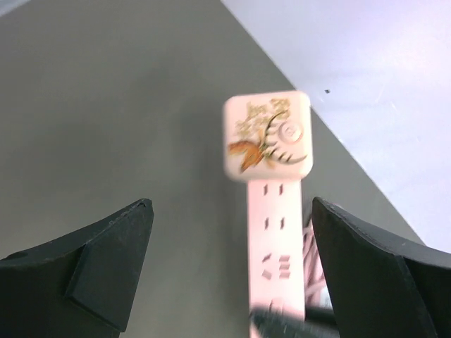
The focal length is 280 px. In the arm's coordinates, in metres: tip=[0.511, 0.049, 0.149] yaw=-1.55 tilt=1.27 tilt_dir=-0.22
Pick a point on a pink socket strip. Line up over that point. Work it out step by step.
Pink socket strip: at (275, 210)
Where the gripper would land: (146, 226)
Offset right in the image ~ 0.074 m
Offset up in the image ~ 0.009 m
Image right, in the arm's axes = (cos(yaw), sin(yaw)) = (cos(-1.55), sin(-1.55)) = (0.021, -1.000)
Image up, in the arm's axes = (-sin(yaw), cos(yaw)) = (1.000, 0.021)
Move = offset right * image right + offset up * image up = 0.074 * (0.021, -1.000) + 0.009 * (1.000, 0.021) = (0.011, -0.074) m
New position = tip + move = (0.511, 0.049) + (0.011, -0.074) = (0.522, -0.025) m
Length of the move = sqrt(0.011**2 + (-0.074)**2) = 0.075 m
Lined up before moving (within 0.02 m)? 0.075 >= 0.02, so no
